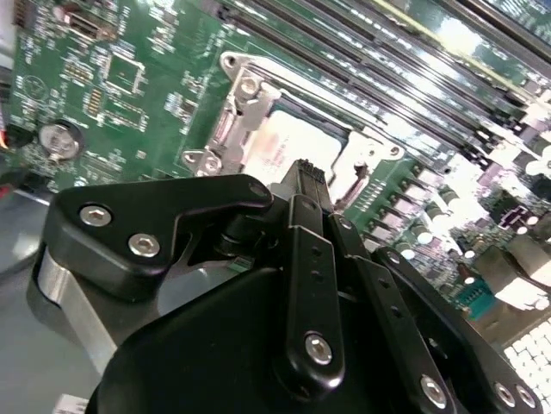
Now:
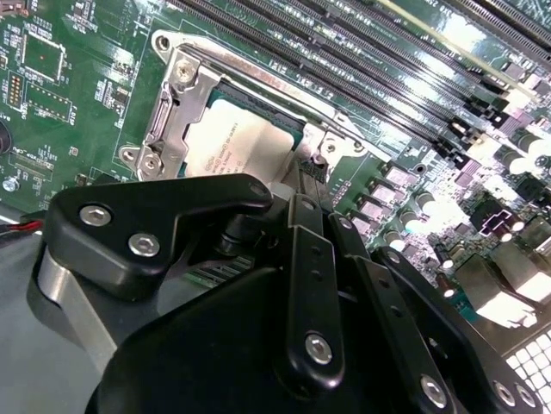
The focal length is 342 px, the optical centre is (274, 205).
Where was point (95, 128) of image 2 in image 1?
[162, 135]
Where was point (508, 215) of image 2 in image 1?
[524, 210]
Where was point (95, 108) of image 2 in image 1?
[165, 117]
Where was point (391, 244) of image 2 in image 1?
[419, 237]
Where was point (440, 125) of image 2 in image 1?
[466, 133]
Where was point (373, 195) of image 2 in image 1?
[405, 193]
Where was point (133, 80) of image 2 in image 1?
[201, 93]
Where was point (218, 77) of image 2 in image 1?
[277, 91]
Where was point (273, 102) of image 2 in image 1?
[323, 112]
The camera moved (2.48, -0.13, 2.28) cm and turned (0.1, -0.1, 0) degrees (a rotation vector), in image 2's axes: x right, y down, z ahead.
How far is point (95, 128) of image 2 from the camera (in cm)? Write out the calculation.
In image 1: (162, 135)
Lens distortion: small
Without the rotation = (162, 135) rotated by (-0.1, 0.1, 0) degrees = (163, 136)
Disparity in x = 163 - 95 = 68 px
Pixels from centre = 163 - 274 = -111 px
Depth = (focal length · move right - pixels from centre · move ahead) / disparity = (342 · 2.48 - (-111) · 2.28) / 68 = (848.16 - (-253.08)) / 68 = 1101.24 / 68 = 16.2 cm
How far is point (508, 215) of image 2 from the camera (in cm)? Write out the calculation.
In image 1: (524, 210)
Lens distortion: small
Without the rotation = (524, 210) rotated by (-0.1, 0.1, 0) degrees = (525, 211)
Disparity in x = 525 - 508 = 17 px
Pixels from centre = 525 - 274 = 251 px
Depth = (focal length · move right - pixels from centre · move ahead) / disparity = (342 · 2.48 - 251 · 2.28) / 17 = (848.16 - 572.28) / 17 = 275.88 / 17 = 16.2 cm
